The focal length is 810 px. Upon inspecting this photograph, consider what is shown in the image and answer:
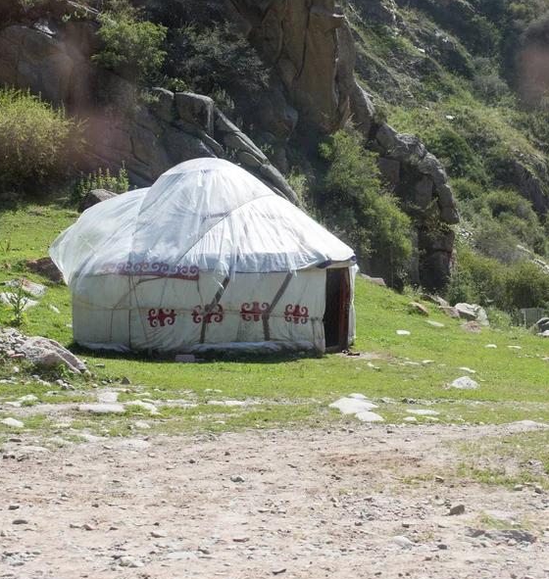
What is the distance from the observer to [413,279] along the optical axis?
31.7m

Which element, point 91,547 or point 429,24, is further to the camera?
point 429,24

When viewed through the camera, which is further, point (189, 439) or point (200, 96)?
point (200, 96)

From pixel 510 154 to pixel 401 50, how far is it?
10403 mm

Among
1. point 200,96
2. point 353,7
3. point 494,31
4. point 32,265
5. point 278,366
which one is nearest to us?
point 278,366

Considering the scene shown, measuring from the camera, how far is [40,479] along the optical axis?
228 inches

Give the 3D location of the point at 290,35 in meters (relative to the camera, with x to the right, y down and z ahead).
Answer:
(0.63, -9.94, 31.75)

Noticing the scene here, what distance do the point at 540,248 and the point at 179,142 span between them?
28.3 metres

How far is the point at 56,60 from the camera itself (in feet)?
85.7

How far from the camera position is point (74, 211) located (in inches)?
917

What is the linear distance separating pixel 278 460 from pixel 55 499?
2.03m

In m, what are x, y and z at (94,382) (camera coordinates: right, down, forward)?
(-2.26, 1.17, 10.18)

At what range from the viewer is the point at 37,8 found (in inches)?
1043

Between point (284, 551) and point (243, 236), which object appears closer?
point (284, 551)

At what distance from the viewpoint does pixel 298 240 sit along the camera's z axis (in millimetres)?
15377

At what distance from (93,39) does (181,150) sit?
514 cm

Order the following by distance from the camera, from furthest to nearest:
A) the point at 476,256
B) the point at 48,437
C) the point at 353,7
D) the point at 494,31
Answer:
the point at 494,31
the point at 353,7
the point at 476,256
the point at 48,437

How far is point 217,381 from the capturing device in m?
11.4

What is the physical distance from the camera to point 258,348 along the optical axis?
14.6m

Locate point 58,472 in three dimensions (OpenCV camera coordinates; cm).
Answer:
(-160, 136, 599)

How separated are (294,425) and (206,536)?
3.76 m

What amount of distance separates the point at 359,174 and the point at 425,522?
86.1 ft

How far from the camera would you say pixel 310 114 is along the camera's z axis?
3229cm
